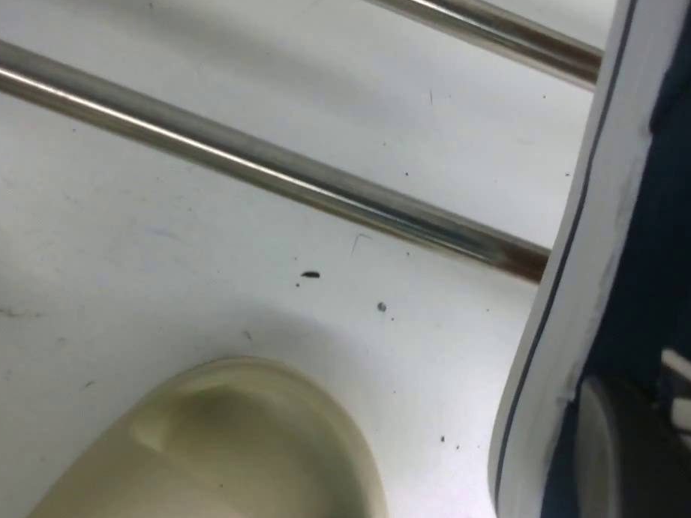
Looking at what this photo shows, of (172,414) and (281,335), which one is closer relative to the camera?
(172,414)

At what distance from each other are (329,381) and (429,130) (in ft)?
0.33

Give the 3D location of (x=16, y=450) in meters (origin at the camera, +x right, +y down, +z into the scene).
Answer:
(-0.100, 0.058, 0.209)

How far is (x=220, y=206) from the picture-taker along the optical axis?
235mm

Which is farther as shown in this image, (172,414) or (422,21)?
(422,21)

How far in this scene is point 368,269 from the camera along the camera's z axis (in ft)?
0.78

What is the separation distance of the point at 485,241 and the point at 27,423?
6.41 inches

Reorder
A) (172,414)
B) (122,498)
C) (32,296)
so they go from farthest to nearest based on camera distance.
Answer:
(32,296) > (172,414) > (122,498)

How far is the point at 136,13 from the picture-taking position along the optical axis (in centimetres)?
24.6

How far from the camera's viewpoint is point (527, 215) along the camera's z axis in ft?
0.83

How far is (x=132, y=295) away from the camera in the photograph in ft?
0.73

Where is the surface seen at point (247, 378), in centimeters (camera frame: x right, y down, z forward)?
(-2.9, 3.5, 20.1)

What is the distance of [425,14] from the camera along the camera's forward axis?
252mm

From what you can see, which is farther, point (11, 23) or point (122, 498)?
point (11, 23)

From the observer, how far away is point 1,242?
8.72 inches

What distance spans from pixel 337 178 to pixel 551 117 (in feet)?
0.29

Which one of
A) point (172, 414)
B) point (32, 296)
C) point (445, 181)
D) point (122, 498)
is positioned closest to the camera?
point (122, 498)

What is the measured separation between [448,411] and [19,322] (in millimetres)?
142

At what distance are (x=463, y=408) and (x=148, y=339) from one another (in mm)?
108

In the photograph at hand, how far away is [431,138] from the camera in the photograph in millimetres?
254

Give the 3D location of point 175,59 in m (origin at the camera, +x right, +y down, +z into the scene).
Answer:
(-0.060, -0.071, 0.244)

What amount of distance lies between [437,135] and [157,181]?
10.2 centimetres

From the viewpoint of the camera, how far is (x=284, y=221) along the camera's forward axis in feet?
0.78
